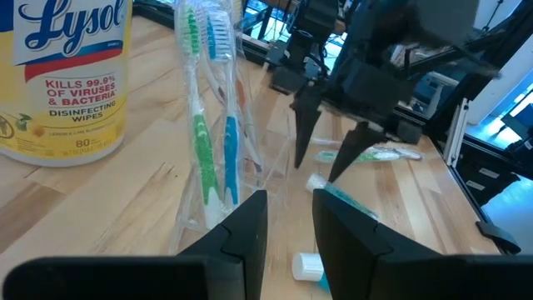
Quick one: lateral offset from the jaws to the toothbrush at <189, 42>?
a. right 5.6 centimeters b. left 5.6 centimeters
b
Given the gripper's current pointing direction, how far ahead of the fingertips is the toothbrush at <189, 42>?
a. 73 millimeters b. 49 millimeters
a
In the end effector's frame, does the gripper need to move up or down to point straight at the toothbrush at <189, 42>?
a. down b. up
b
